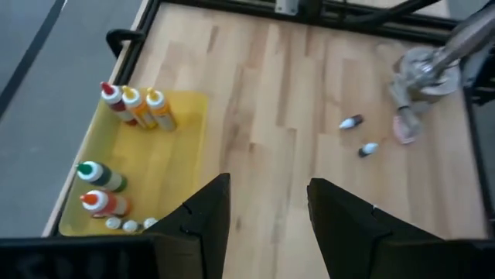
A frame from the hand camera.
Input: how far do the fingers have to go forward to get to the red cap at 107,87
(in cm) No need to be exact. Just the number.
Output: 30
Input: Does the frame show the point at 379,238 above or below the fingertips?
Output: below
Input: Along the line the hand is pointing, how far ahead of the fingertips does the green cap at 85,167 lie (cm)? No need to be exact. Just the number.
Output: 22
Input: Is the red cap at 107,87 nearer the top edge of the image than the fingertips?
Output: yes
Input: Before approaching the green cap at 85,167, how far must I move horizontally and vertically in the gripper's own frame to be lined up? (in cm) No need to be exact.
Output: left: 24, down: 10
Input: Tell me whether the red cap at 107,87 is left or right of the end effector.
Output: left
